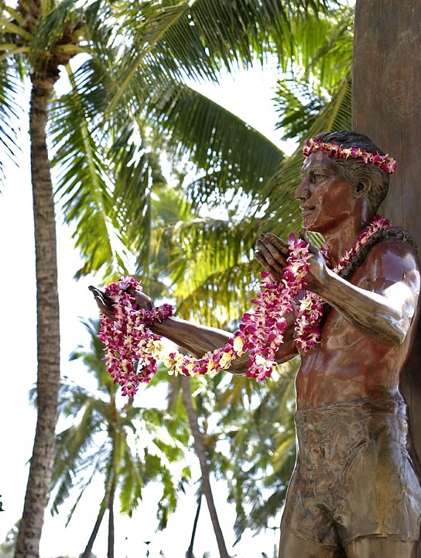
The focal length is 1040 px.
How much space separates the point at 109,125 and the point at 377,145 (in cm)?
924

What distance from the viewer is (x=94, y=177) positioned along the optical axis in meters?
13.8

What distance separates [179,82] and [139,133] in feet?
11.1

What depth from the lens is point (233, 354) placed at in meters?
3.43

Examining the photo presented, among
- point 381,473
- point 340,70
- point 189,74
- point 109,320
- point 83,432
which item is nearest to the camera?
point 381,473

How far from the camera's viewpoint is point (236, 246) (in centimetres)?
1464

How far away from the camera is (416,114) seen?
388 cm

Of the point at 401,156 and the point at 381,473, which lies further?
the point at 401,156

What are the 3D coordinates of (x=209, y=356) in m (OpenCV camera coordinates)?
(0.00, 0.26, 3.54)

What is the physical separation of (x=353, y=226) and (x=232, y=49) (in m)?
7.26

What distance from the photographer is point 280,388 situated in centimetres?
2383

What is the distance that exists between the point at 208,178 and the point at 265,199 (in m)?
3.63

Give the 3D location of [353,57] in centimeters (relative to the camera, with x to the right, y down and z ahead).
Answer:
(58, -90, 423)

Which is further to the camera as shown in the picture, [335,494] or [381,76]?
[381,76]

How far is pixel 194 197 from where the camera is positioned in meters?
14.7

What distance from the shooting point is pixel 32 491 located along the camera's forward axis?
12.2m

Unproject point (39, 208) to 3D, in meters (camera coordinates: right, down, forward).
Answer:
(-2.16, -0.88, 13.12)

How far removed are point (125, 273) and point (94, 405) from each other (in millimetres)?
17591

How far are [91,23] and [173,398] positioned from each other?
19.8 meters

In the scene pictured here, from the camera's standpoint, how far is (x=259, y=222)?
1134 centimetres

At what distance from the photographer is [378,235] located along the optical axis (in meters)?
3.37

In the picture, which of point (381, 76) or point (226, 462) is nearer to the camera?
point (381, 76)

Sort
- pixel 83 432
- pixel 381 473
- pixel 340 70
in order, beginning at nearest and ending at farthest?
pixel 381 473
pixel 340 70
pixel 83 432
